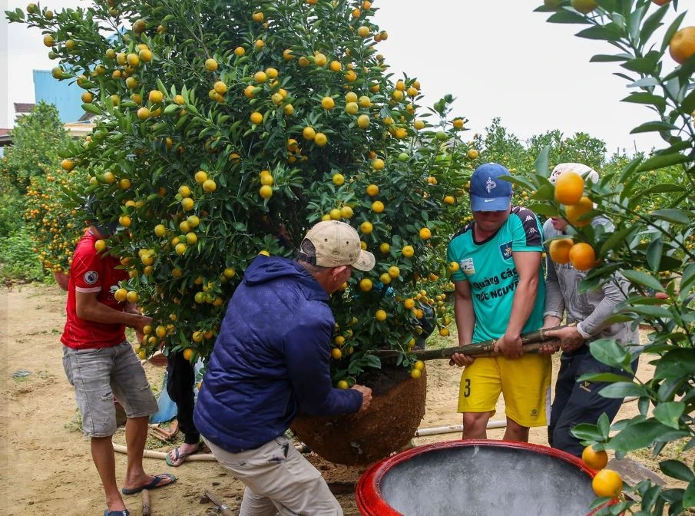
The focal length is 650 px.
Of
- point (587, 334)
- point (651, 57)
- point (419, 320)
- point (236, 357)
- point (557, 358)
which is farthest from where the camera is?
point (557, 358)

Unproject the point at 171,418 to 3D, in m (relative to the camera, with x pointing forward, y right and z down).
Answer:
(5.27, -1.43, 1.30)

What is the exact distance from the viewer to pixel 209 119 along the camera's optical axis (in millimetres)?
2705

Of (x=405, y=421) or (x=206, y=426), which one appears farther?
(x=405, y=421)

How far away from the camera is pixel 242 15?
312 centimetres

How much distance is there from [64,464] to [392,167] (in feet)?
10.9

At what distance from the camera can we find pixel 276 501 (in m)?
2.63

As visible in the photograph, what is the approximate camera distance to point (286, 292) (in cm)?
247

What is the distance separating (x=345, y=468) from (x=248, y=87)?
260 cm

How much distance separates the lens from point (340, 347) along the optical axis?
3.07 m

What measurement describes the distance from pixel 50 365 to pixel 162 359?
1.54 m

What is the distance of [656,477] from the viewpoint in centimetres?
385

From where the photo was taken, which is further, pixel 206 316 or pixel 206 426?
pixel 206 316

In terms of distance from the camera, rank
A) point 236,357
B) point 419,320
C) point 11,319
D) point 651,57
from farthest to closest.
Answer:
point 11,319, point 419,320, point 236,357, point 651,57

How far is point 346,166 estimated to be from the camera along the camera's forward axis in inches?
126

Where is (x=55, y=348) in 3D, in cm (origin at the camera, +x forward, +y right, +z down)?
(789, -355, 110)

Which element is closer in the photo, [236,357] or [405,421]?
[236,357]

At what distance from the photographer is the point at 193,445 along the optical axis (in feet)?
14.9

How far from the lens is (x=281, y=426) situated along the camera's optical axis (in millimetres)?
2545

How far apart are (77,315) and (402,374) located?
5.86ft

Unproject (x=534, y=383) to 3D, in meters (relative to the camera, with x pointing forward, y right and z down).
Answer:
(3.30, 0.95, 0.64)

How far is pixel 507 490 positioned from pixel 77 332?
243cm

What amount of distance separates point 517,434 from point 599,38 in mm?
2573
